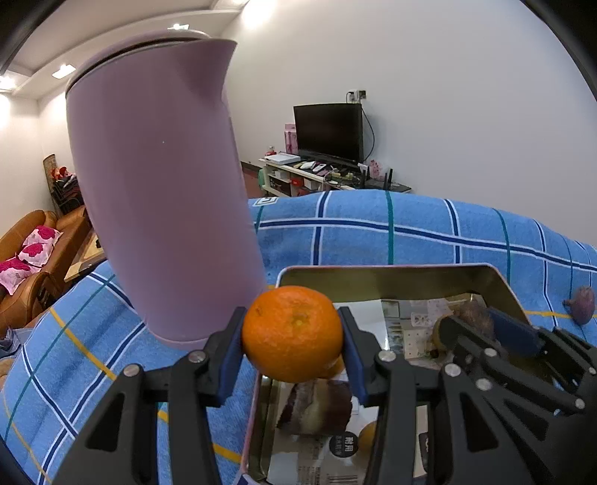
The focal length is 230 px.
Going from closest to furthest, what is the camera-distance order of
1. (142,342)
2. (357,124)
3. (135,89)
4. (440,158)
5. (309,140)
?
(135,89) < (142,342) < (440,158) < (357,124) < (309,140)

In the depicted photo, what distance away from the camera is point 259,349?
0.286 ft

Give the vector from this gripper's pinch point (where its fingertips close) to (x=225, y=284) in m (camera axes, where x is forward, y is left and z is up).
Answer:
(0.031, 0.049, 0.013)

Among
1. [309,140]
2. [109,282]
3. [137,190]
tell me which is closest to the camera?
[137,190]

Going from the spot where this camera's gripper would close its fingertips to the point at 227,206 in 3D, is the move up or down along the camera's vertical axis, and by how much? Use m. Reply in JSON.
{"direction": "up", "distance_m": 0.068}

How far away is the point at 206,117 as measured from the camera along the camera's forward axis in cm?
10.9

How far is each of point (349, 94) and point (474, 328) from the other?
5.968 feet

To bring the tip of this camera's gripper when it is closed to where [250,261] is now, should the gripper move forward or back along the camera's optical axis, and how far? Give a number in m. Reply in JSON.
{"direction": "forward", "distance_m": 0.055}

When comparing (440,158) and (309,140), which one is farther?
(309,140)

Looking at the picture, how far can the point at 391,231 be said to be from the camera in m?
0.221

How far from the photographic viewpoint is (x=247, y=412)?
0.124 metres

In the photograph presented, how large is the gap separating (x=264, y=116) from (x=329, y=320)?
10.105 ft

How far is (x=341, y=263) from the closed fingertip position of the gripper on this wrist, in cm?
11.2

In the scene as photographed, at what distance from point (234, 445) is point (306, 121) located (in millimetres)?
2092

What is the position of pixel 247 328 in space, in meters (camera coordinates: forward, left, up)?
(0.094, 0.020, -0.032)

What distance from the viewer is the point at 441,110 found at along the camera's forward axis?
902 millimetres

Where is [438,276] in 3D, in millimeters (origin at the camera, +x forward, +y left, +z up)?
(169, -126, -18)

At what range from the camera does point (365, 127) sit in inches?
56.27

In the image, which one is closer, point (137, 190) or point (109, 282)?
point (137, 190)

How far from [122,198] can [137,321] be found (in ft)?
0.500

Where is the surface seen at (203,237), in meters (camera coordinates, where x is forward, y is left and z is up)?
(0.137, 0.056, 0.011)

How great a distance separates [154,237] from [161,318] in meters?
0.069

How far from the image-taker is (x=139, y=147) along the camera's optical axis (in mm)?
90

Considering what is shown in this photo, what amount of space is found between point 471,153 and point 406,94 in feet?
1.801

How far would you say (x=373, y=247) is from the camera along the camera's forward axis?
0.220 meters

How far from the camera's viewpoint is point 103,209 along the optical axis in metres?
0.102
